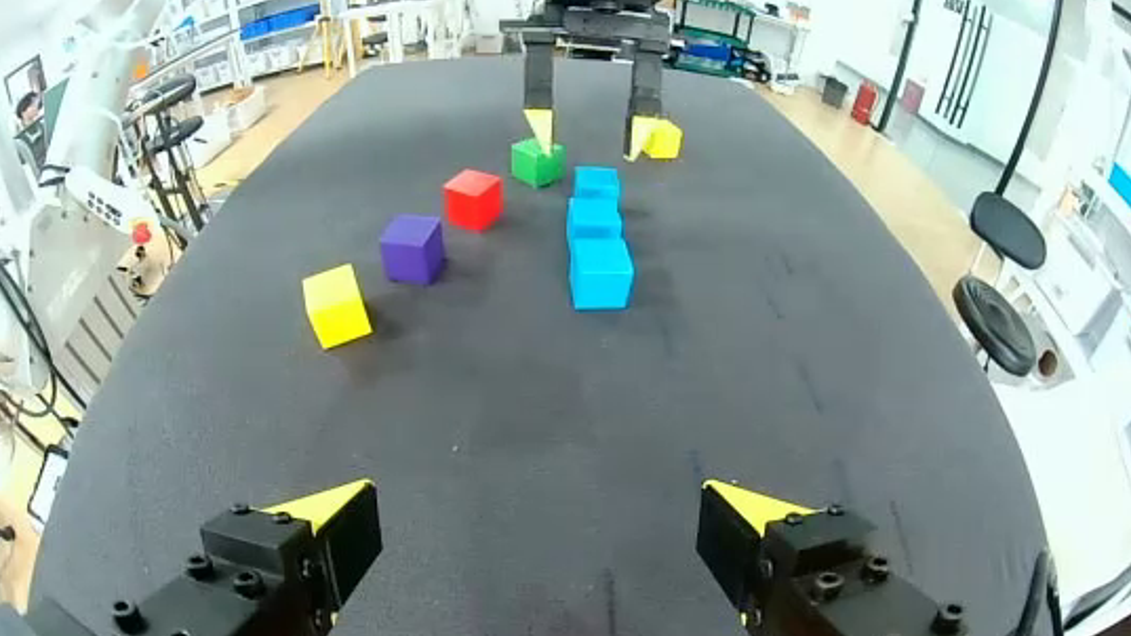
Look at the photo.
Which direction, right or left as seen in the image, should the green cube located at 538,167 be nudged to get it farther from the yellow cube located at 333,295?
=> right
Using top-left origin pixel coordinates, which of the green cube located at 538,167 or the yellow cube located at 333,295 has the maximum vertical coordinate?
=> the yellow cube
At a constant speed, which of the yellow cube located at 333,295 or the green cube located at 538,167 would the camera reach later if heading straight for it?
=> the green cube
Say the yellow cube located at 333,295 is blown rightward. Does it drift toward the middle or the edge of the image?
=> the middle
